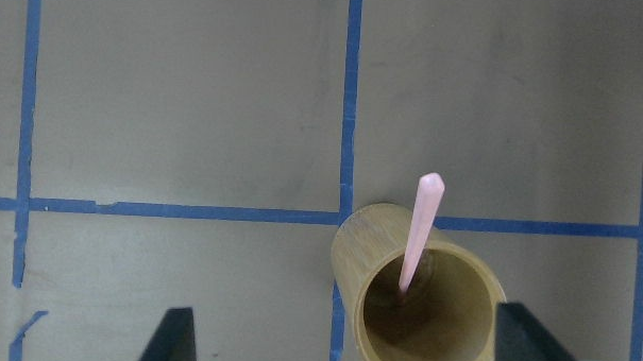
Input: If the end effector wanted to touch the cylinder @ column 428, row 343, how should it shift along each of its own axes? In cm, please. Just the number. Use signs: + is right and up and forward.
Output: (6.3, -8.4, 13.3)
